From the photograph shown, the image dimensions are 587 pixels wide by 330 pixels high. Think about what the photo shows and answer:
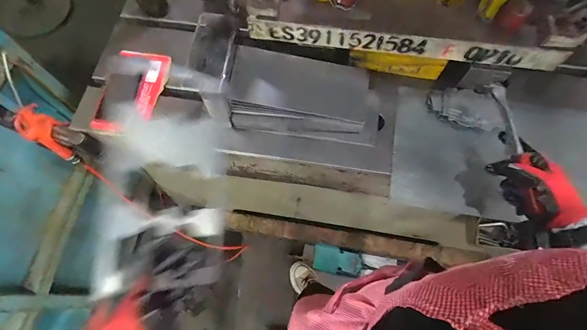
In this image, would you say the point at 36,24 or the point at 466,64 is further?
the point at 36,24

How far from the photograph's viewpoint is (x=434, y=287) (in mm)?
262

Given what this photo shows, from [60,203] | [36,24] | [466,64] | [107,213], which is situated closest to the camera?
[466,64]

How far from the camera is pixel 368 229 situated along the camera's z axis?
1.255 m

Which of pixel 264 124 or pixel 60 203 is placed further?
pixel 60 203

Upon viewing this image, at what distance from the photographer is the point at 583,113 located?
26.69 inches

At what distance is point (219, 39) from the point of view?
593 millimetres

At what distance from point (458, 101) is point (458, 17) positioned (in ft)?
0.524

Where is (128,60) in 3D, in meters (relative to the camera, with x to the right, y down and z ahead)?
(-0.370, -0.233, 0.718)

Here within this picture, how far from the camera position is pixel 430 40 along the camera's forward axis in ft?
1.916

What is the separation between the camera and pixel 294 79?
0.653m

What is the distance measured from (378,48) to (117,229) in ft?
3.674

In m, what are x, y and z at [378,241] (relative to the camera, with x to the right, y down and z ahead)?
(0.348, 0.315, 1.318)

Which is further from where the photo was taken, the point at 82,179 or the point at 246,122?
the point at 82,179

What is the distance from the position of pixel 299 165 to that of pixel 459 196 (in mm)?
313

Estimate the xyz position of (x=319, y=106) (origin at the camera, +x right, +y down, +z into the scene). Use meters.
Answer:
(0.054, -0.124, 0.682)

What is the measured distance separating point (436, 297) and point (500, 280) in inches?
1.94

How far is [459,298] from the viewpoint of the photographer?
0.774ft

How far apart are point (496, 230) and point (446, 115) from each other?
39.4cm

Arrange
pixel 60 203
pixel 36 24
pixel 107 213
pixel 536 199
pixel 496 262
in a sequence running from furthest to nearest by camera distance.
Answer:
pixel 36 24
pixel 107 213
pixel 60 203
pixel 536 199
pixel 496 262

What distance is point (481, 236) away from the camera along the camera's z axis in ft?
2.787

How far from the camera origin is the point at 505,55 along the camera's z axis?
589 millimetres

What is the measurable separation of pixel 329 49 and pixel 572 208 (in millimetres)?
473
